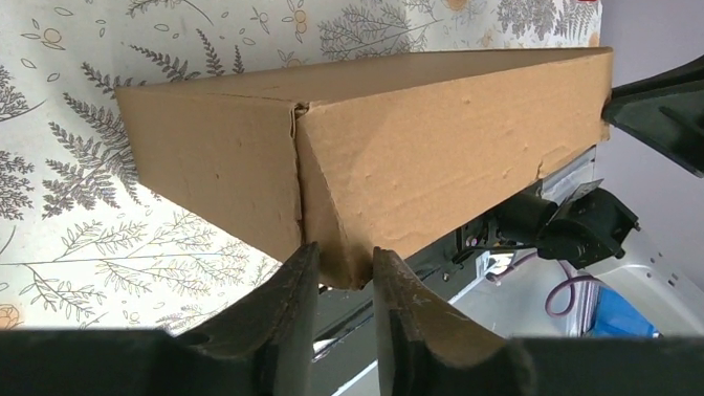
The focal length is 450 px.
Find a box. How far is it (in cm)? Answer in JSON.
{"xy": [355, 154], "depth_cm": 14.7}
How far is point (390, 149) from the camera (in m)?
0.158
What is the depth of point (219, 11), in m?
0.294
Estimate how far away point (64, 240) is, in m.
0.263
